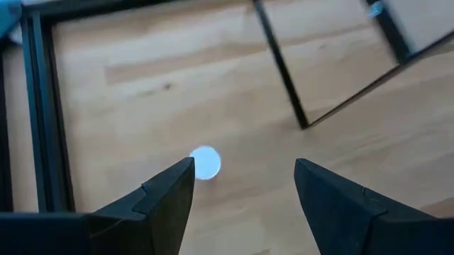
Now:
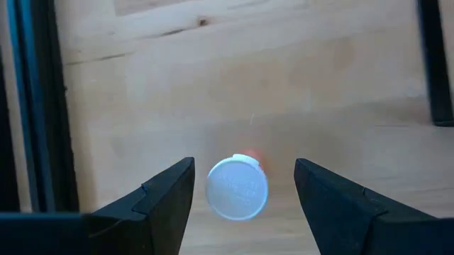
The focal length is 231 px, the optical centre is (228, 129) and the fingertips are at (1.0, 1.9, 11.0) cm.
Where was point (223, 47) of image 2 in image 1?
[182, 100]
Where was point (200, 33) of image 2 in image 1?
[166, 93]
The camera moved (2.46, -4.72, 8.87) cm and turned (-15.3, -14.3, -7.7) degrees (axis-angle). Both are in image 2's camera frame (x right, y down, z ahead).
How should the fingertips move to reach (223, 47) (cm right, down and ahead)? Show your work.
Same point in image 1: (182, 100)
Lens distortion: small
With the camera's turn undone = (182, 100) rotated by (15.3, 14.3, 7.7) degrees = (248, 32)
Disparity in x = 248 - 223 = 25 px
Pixels from centre = 248 - 228 = 20 px
Depth = (focal length * move right - pixels from centre * move ahead) / disparity = (231 * 2.46 - 20 * 8.87) / 25 = (568.26 - 177.4) / 25 = 390.86 / 25 = 15.6 cm
Right of the camera = (x - centre x) * depth / focal length = (223 - 228) * 15.6 / 231 = -0.3 cm
Down from the camera = (y - centre y) * depth / focal length = (47 - 129) * 15.6 / 231 = -5.5 cm
Offset = (right, down, depth) - fingertips = (-0.3, -5.5, 15.6) - (1.0, 1.9, 11.0) = (-1.3, -7.4, 4.6) cm
Would the fingertips close on that exact spot? no
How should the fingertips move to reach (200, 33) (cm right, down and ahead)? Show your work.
Same point in image 1: (166, 93)
Lens distortion: small
With the camera's turn undone = (166, 93) rotated by (15.3, 14.3, 7.7) degrees = (233, 23)
Disparity in x = 233 - 200 = 33 px
Pixels from centre = 233 - 228 = 5 px
Depth = (focal length * move right - pixels from centre * move ahead) / disparity = (231 * 2.46 - 5 * 8.87) / 33 = (568.26 - 44.35) / 33 = 523.91 / 33 = 15.9 cm
Right of the camera = (x - centre x) * depth / focal length = (200 - 228) * 15.9 / 231 = -1.9 cm
Down from the camera = (y - centre y) * depth / focal length = (33 - 129) * 15.9 / 231 = -6.6 cm
Offset = (right, down, depth) - fingertips = (-1.9, -6.6, 15.9) - (1.0, 1.9, 11.0) = (-2.9, -8.5, 4.9) cm
Would the fingertips close on that exact spot? no
